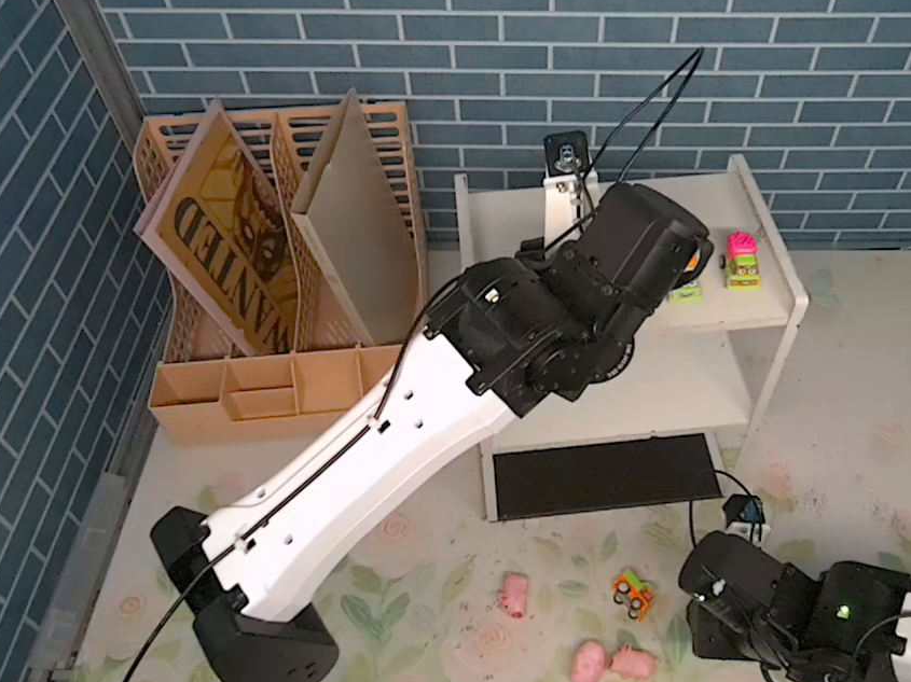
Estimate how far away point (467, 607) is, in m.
0.88
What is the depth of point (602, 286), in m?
0.47
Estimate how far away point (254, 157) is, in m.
1.03
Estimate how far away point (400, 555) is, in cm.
92.8
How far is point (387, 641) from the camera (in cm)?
86.0
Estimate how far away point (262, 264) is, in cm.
103.4
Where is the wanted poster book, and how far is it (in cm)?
(219, 217), 94.5 cm
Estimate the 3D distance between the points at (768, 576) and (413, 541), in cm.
45.7
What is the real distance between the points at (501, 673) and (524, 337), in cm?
54.2
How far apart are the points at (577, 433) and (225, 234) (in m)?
0.49
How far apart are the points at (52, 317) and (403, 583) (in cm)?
50.9
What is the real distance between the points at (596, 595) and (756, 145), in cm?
65.1
